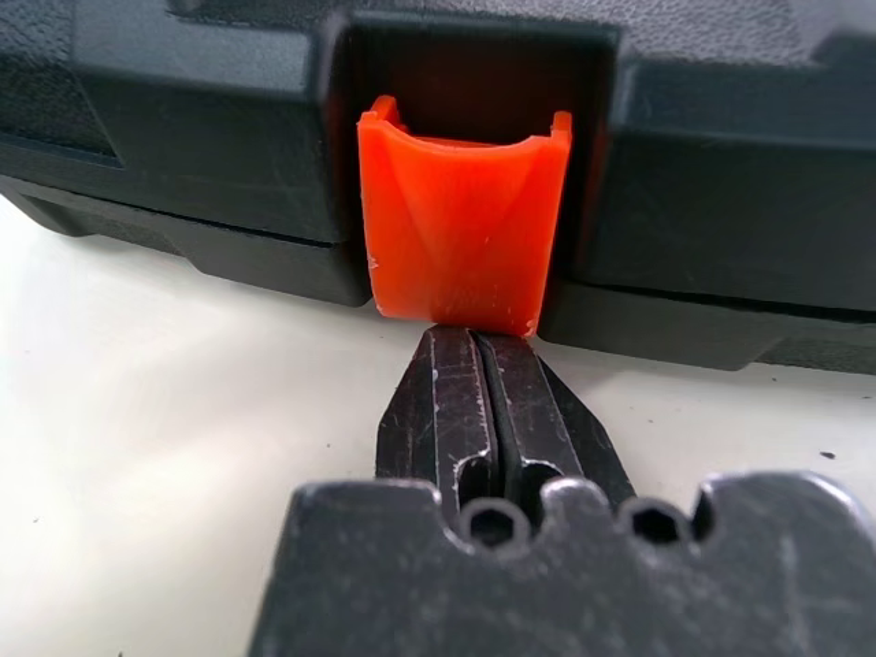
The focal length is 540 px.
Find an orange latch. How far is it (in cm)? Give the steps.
Pixel: (460, 212)
Endpoints: (364, 207), (554, 225)
Size in the image = sqrt((554 - 364)**2 + (225 - 207)**2) = 191 px
Actual size ~ 2.6 cm
Depth = focal length * actual size / size in the image = 540 * 2.6 / 191 = 7.4 cm
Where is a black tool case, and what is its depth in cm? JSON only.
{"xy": [178, 126], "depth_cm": 7.6}
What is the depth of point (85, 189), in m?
0.096
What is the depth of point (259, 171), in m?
0.078
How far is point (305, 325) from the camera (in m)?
0.119
